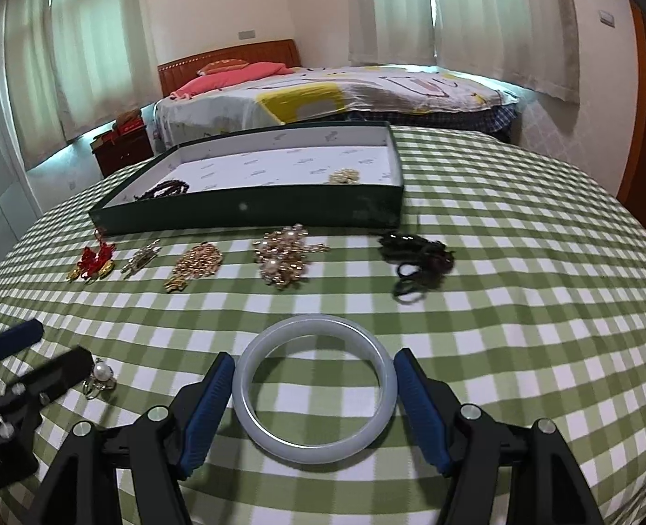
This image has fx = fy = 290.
Depth of the spot at pixel (537, 298) from the viewer in m? Digits only. 0.144
Hey, which is nearer the camera, the spot at pixel (227, 466) or the spot at pixel (233, 242)? spot at pixel (227, 466)
From the camera, how far is the spot at pixel (330, 401) in m? Digits only. 0.114
What distance separates the spot at pixel (458, 171) from the spot at pixel (233, 242) in m? Digits only. 0.257
Distance from camera: which is greater, the spot at pixel (409, 212) or the spot at pixel (458, 171)? spot at pixel (458, 171)
